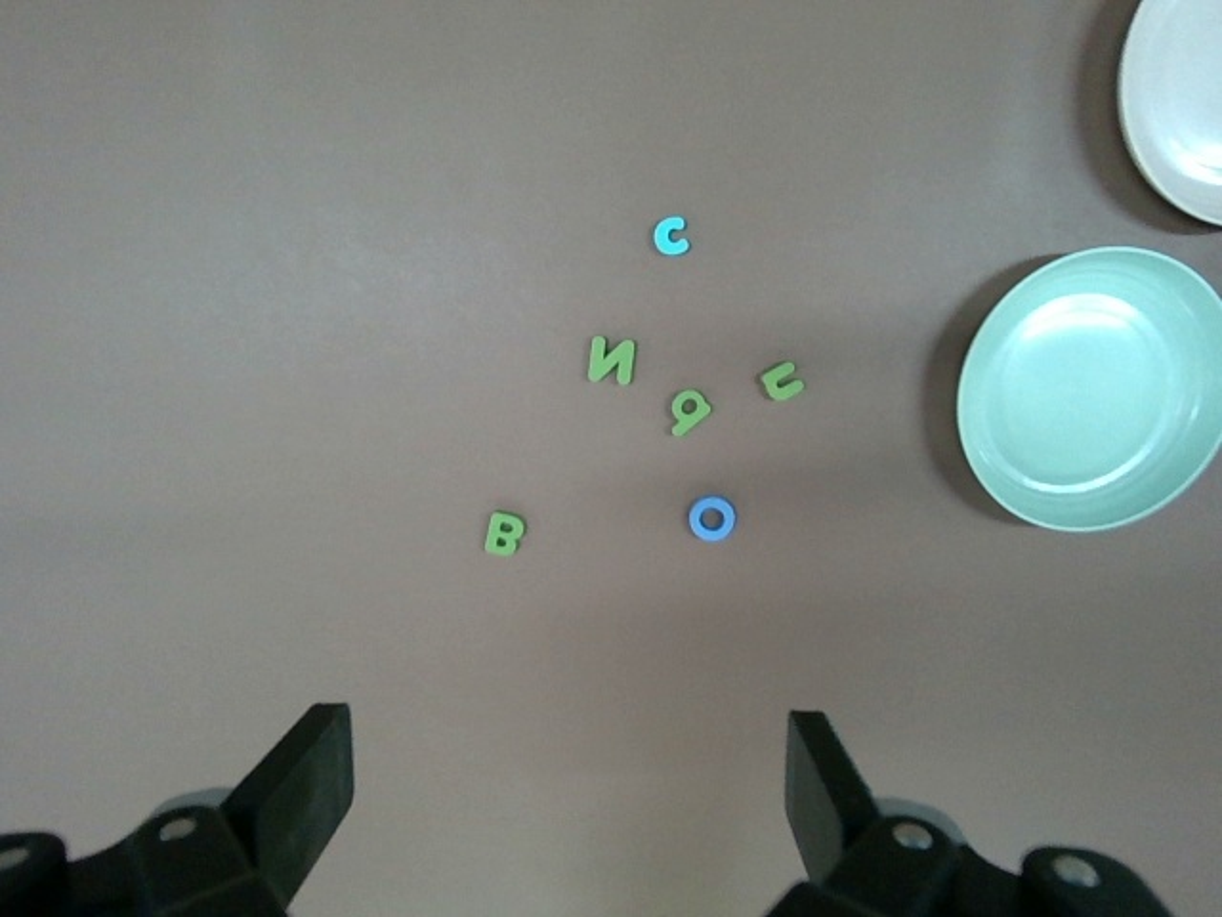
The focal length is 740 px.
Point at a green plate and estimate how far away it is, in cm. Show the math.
Pixel: (1093, 367)
Edge pixels: (1090, 251), (1090, 530)
Size in the image = 530 - 251 = 279 px
True size ≈ 19.7 cm
Distance = focal length * true size / size in the image = 740 * 19.7 / 279 = 52.3 cm
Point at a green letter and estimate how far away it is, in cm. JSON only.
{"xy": [506, 526], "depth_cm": 54.7}
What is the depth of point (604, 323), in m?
0.521
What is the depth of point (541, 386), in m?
0.529
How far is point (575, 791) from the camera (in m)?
0.597
